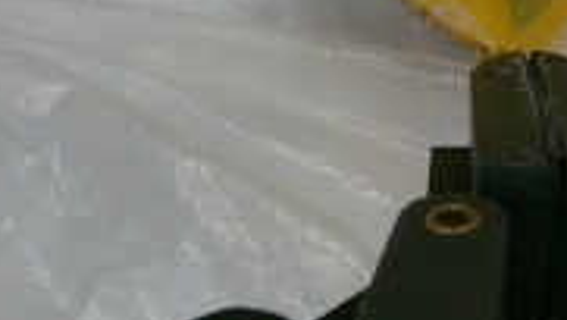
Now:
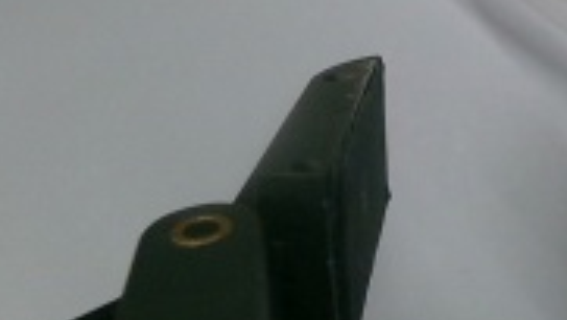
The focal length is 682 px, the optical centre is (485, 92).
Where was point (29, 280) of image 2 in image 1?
out of view
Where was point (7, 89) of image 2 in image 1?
out of view
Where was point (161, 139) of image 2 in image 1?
out of view
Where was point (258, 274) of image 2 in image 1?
on the gripper
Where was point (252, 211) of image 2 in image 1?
on the gripper
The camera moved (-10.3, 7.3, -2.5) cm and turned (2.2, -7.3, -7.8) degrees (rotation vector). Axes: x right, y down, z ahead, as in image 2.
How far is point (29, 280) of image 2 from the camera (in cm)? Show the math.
Same point in image 1: out of view, so can't triangulate
Estimated depth ~ 16.3 cm
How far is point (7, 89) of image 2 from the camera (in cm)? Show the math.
Same point in image 1: out of view, so can't triangulate
Estimated depth ~ 19.5 cm
